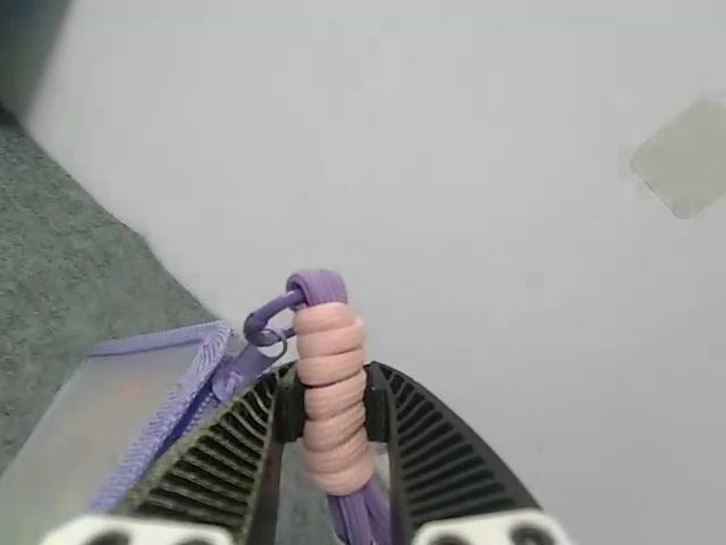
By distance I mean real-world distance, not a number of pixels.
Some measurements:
d(pixel (518,275), pixel (667,251)):
10.2 cm
depth reading for pixel (604,360):
39.7 cm
sensor-to-pixel (518,275) distance:
39.7 cm
camera proximity pixel (667,251) vs pixel (23,449):
pixel (23,449)
proximity winner pixel (180,259) vs pixel (709,135):
pixel (709,135)
estimated depth of pixel (676,421):
39.5 cm
spatial distance pixel (180,259) to pixel (676,421):
44.9 cm
